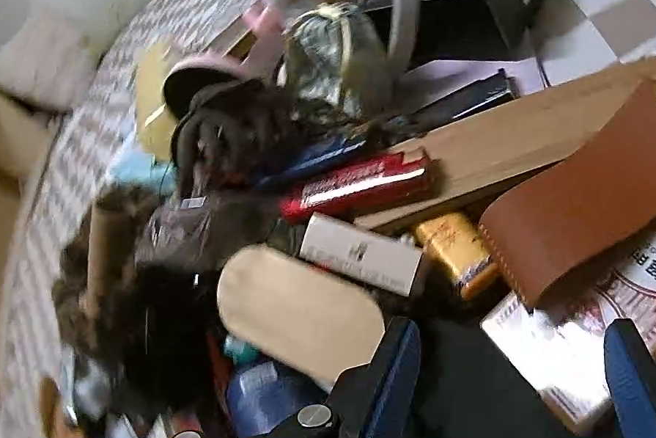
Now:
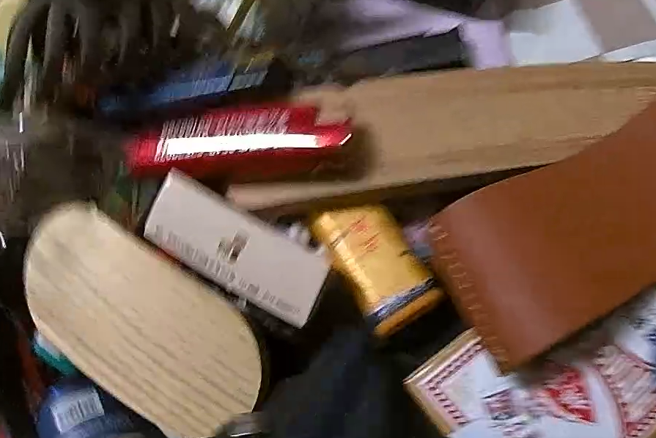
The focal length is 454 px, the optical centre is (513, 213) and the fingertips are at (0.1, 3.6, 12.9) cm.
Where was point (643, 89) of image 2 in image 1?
[632, 83]
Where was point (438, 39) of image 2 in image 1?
[490, 81]
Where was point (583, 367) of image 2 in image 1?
[600, 298]
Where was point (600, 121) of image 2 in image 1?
[601, 117]
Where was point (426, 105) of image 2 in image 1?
[477, 136]
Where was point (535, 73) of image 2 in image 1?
[555, 92]
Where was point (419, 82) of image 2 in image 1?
[471, 121]
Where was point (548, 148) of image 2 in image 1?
[565, 146]
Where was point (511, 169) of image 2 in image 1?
[538, 168]
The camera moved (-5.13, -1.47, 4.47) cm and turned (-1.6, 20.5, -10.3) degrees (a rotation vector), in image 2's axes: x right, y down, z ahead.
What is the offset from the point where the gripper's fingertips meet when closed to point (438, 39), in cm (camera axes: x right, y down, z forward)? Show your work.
In image 1: (490, 81)
Lens distortion: small
Without the rotation = (490, 81) rotated by (1.6, -20.5, 10.3) degrees = (345, 39)
Shift in x = 345 - 438 = -93 px
Pixels from centre = 345 - 513 = -168 px
Depth = (focal length * move right - pixels from centre * move ahead) / shift = (454 * (-5.13) - (-168) * 4.47) / (-93) = (-2329.02 - (-750.96)) / (-93) = -1578.06 / (-93) = 17.0 cm
Right of the camera: about -3.0 cm
Down from the camera: about -7.0 cm
From the fingertips = (right, down, depth) - fingertips = (-3.0, -7.0, 17.0) - (0.1, 3.6, 12.9) = (-3.1, -10.6, 4.1) cm
Between the fingers? no
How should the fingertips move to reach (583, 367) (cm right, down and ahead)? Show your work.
In image 1: (600, 298)
Lens distortion: small
Without the rotation = (600, 298) rotated by (1.6, -20.5, 10.3) degrees = (421, 284)
Shift in x = 421 - 583 = -162 px
Pixels from centre = 421 - 513 = -92 px
Depth = (focal length * move right - pixels from centre * move ahead) / shift = (454 * (-5.13) - (-92) * 4.47) / (-162) = (-2329.02 - (-411.24)) / (-162) = -1917.78 / (-162) = 11.8 cm
Right of the camera: about 1.9 cm
Down from the camera: about 4.2 cm
From the fingertips = (right, down, depth) - fingertips = (1.9, 4.2, 11.8) - (0.1, 3.6, 12.9) = (1.8, 0.6, -1.1) cm
Between the fingers? yes
